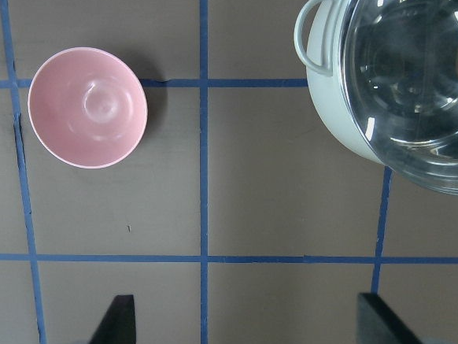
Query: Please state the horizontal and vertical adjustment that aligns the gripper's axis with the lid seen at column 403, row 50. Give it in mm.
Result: 195 to the right and 165 up
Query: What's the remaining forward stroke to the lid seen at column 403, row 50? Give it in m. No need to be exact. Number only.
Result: 0.26
